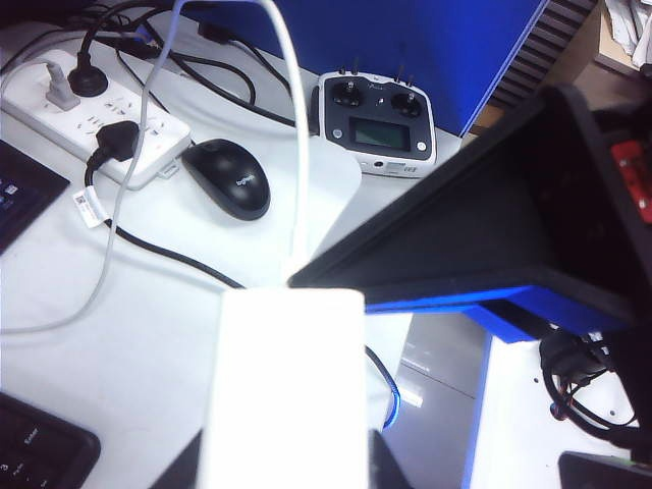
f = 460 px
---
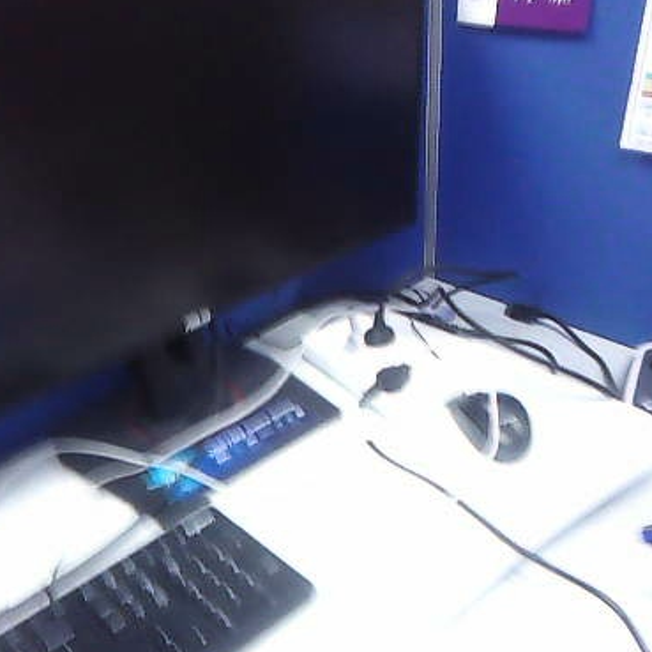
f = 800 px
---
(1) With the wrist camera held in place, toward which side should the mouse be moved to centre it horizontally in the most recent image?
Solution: left
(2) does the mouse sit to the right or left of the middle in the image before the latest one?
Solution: left
